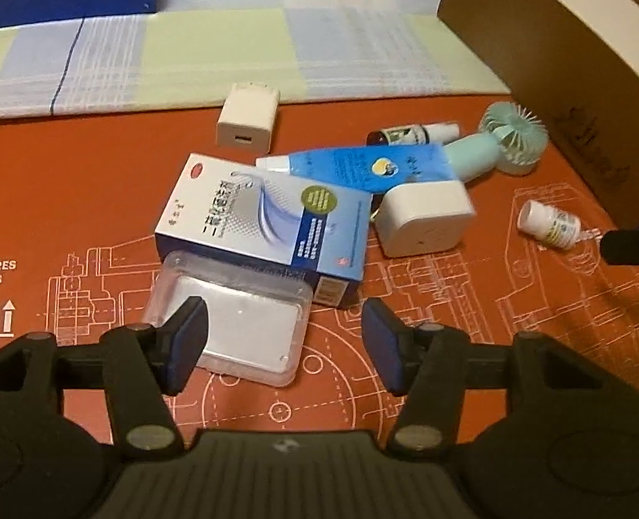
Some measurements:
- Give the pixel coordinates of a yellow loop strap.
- I don't see a yellow loop strap.
- Does the worktop at x=8, y=199 fall at a range of less than 20 cm from the camera? Reply YES or NO.
- NO.
